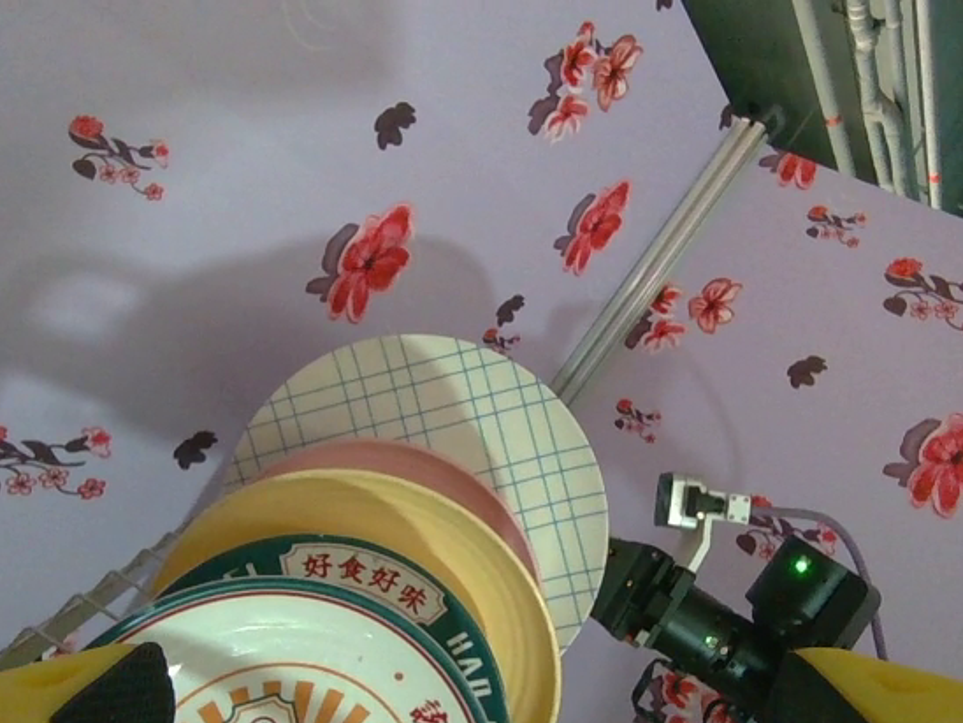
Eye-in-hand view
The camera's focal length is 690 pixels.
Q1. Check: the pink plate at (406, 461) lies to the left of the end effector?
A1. Yes

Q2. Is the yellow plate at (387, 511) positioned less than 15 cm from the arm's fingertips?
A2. No

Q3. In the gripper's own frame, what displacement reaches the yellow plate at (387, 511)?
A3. 4.1 cm to the left, 12.3 cm down, 19.4 cm forward

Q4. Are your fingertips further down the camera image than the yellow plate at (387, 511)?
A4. Yes

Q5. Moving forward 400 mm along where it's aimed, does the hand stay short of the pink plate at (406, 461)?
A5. No

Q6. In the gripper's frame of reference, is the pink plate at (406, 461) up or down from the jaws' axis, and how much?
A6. 12.8 cm down

